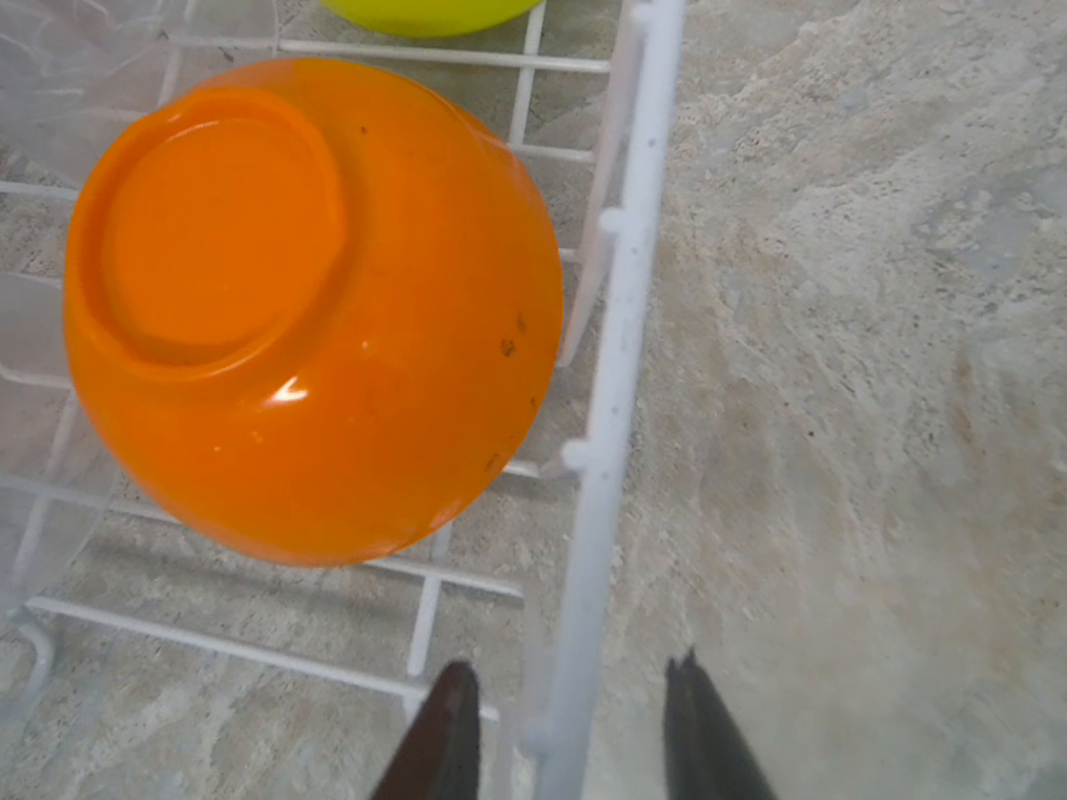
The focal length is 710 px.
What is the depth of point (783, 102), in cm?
20.8
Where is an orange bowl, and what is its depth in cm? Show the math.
Pixel: (316, 323)
Endpoints: (82, 195), (533, 420)
Size in pixels = sqrt((533 - 82)^2 + (420 - 195)^2) = 504 px
Real size: about 9.9 cm
Depth = focal length * real size / size in pixels = 710 * 9.9 / 504 = 13.9 cm
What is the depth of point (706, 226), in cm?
20.1
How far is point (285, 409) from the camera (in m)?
0.13
